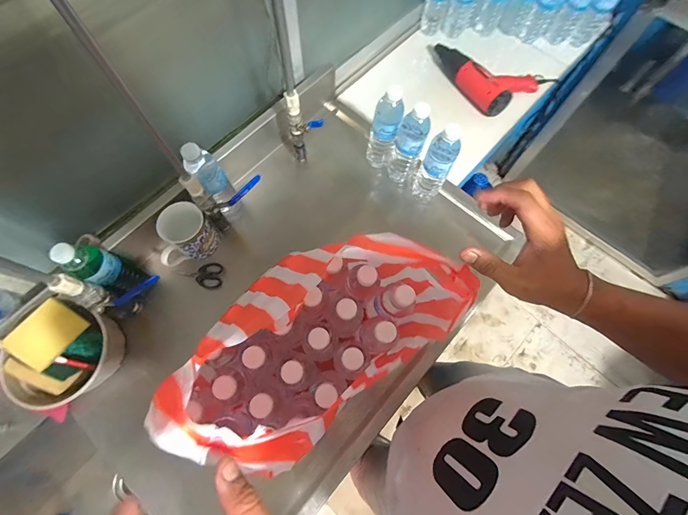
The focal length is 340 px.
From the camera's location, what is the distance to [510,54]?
1061 millimetres

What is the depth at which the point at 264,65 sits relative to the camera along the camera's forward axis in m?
0.753

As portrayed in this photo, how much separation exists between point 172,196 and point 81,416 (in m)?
0.441

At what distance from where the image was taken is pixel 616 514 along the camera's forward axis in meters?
0.209

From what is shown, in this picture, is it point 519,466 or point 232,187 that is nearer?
point 519,466

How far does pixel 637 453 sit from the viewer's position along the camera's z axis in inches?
8.82

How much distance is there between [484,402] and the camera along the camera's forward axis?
395 mm

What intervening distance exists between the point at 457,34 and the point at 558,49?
313mm

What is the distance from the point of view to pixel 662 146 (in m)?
1.819

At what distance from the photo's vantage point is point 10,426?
636mm

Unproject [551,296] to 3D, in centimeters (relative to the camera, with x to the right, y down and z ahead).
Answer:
(22.4, 4.2, 36.4)

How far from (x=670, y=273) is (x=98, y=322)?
2049 millimetres

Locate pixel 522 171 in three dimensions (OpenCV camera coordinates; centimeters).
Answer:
(107.5, -52.1, 202.9)

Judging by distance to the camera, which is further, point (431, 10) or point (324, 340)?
point (431, 10)

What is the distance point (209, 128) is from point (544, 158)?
75.05 inches

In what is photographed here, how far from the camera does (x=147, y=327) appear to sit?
71.7 cm

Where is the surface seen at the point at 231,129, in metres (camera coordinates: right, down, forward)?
(-0.260, -0.295, 0.778)

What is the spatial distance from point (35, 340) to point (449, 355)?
1.403 m

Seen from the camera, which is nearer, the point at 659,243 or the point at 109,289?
the point at 109,289

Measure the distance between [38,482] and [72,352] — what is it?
586 mm

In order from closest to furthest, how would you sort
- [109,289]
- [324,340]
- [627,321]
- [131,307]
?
[627,321] < [324,340] < [109,289] < [131,307]

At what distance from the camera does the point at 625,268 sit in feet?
5.254

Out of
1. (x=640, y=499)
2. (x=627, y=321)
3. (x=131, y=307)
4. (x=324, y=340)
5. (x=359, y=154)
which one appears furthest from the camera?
(x=359, y=154)
